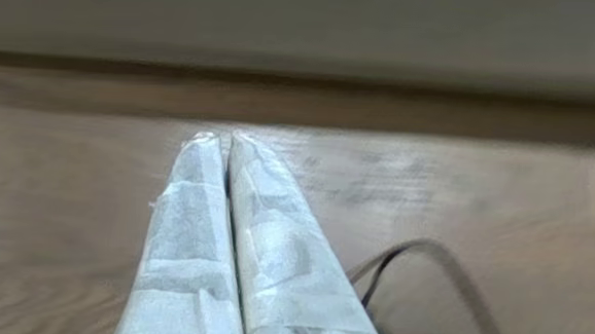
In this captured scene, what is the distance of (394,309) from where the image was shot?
1001 mm

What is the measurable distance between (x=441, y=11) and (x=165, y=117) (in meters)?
0.39

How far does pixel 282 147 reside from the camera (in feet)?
3.19

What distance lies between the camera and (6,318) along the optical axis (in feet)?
2.75

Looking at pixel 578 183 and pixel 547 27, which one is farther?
pixel 578 183

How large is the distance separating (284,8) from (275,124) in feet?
0.82

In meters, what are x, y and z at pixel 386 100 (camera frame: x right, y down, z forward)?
(0.125, -0.098, 1.037)

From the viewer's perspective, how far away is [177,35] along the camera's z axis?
0.84 meters

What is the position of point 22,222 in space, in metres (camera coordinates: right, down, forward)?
(-0.373, 0.076, 0.859)

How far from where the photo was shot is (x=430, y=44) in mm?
873

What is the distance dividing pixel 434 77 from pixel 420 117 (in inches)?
2.86

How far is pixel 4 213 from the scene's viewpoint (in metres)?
0.85

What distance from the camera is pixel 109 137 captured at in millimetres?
909

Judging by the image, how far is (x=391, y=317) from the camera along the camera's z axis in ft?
3.27

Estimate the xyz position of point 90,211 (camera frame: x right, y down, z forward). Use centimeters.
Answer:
(-28.5, 6.1, 88.8)

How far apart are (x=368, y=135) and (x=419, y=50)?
168 millimetres

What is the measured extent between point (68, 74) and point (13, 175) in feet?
0.53

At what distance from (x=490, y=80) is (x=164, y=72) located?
1.522ft

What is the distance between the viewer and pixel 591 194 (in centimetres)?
111.5
